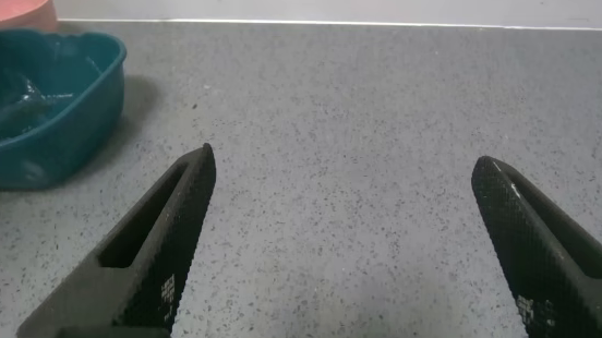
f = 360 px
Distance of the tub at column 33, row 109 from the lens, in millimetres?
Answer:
441 mm
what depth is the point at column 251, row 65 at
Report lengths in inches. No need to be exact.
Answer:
20 in
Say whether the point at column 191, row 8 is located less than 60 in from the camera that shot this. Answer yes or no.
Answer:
yes
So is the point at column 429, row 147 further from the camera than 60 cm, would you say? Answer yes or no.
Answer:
no
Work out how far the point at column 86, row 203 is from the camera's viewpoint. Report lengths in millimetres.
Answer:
341 mm
